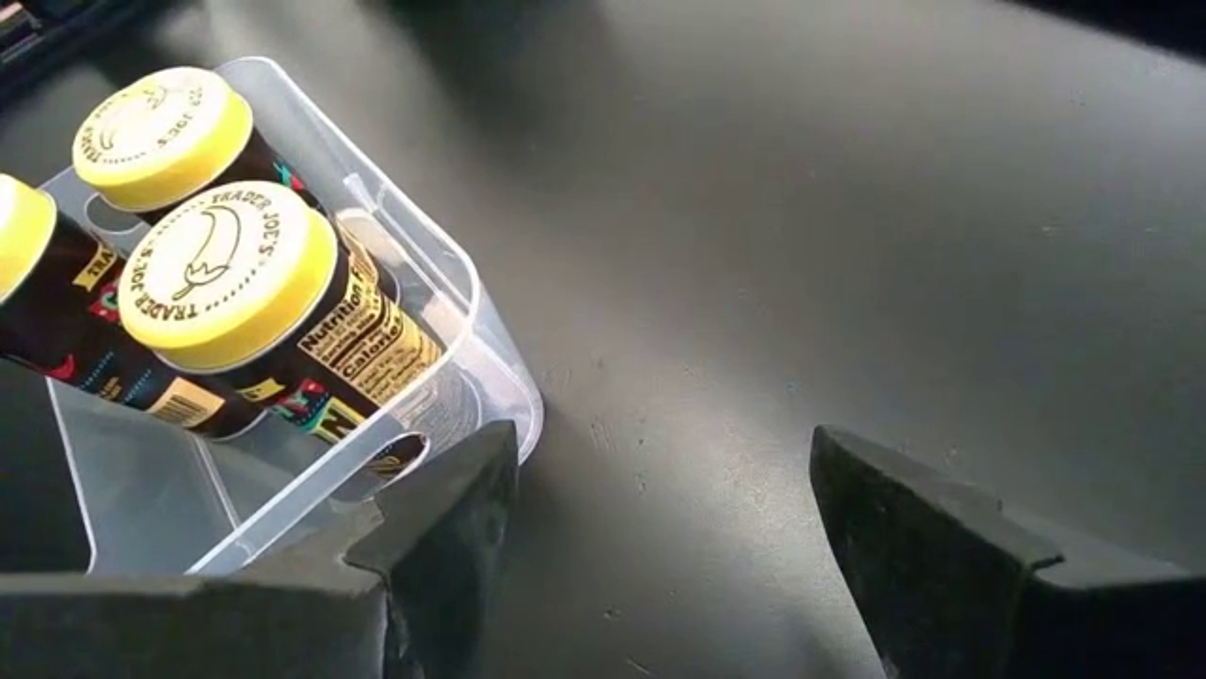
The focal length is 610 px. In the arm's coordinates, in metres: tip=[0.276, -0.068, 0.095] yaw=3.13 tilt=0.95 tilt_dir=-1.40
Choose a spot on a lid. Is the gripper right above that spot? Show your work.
Lid: pixel (232, 264)
Where the gripper would land: (725, 572)
Error right in the picture ≈ -0.097 m
Error up in the picture ≈ 0.047 m
Picture right, in the arm's axes = (cos(yaw), sin(yaw)) = (cos(3.13), sin(3.13)) = (-1.000, 0.012)
Picture up, in the arm's axes = (-sin(yaw), cos(yaw)) = (-0.012, -1.000)
Move = error right × picture right + error up × picture up = -0.097 × (-1.000, 0.012) + 0.047 × (-0.012, -1.000) = (0.096, -0.048) m
Goal = tip + move = (0.276, -0.068) + (0.096, -0.048) = (0.372, -0.116) m
Length of the move = √(0.096² + (-0.048)²) = 0.107 m
Lined up (within 0.02 m)? 0.107 ≥ 0.02, so no
